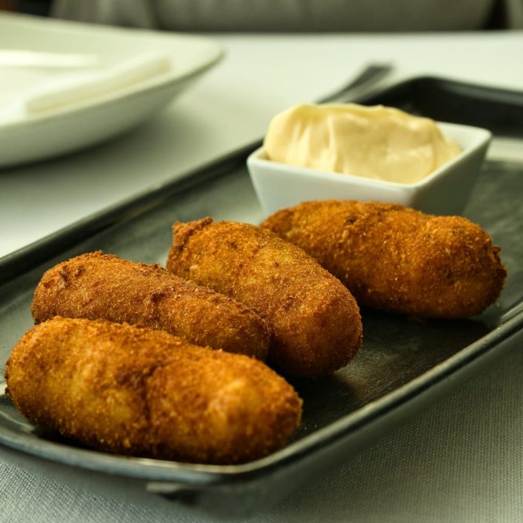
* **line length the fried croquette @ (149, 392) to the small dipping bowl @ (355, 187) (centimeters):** 12.9
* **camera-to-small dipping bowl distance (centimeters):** 42.4
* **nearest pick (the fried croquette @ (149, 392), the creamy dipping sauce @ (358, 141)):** fried croquette
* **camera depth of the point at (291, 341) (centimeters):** 35.4
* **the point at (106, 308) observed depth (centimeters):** 36.1
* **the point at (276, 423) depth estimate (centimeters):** 31.3
